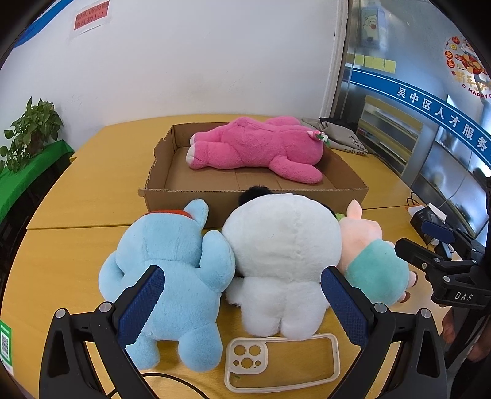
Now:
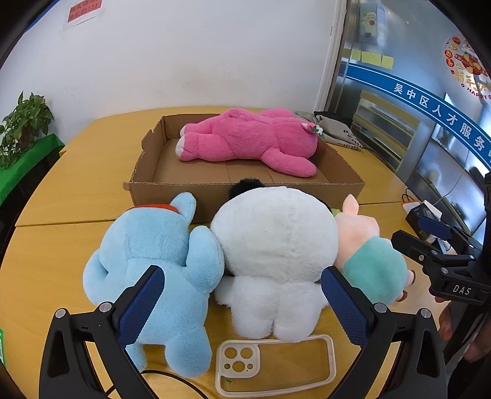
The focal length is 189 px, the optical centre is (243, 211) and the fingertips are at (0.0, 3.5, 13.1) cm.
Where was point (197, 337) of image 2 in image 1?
[209, 332]
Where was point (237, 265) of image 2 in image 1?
[247, 266]
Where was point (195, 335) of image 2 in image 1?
[207, 330]
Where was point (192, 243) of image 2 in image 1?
[205, 246]
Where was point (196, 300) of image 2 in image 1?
[209, 298]
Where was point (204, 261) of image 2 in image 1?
[217, 262]
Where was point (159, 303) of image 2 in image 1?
[174, 302]
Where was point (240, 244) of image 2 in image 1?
[250, 246]
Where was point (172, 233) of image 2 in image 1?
[186, 237]
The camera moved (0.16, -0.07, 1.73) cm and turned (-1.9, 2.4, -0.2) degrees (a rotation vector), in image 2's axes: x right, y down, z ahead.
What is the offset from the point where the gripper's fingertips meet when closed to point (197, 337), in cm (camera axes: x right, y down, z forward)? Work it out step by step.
Same point in image 1: (209, 332)
Lens distortion: too large to triangulate
Depth ≈ 13.7 cm
Right of the camera ≈ -4.1 cm
Down from the camera ≈ 11.1 cm
Offset = (right, down, depth) − fingertips = (-4.1, 11.1, 13.7) − (0.0, 3.5, 13.1) = (-4.1, 7.6, 0.6) cm
Is that point where the fingertips would close? no
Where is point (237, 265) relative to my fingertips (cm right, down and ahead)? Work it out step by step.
Same point in image 1: (247, 266)
Lens distortion: small
Corrected for the turn = (247, 266) rotated by (1.9, -2.4, 0.2) degrees = (239, 259)
Disparity in y = 259 − 265 = -6 px, too small to triangulate
Depth ≈ 19.3 cm
Right of the camera ≈ -0.6 cm
Down from the camera ≈ 5.7 cm
Offset = (right, down, depth) − fingertips = (-0.6, 5.7, 19.3) − (0.0, 3.5, 13.1) = (-0.6, 2.2, 6.2) cm
Is that point where the fingertips would close? no
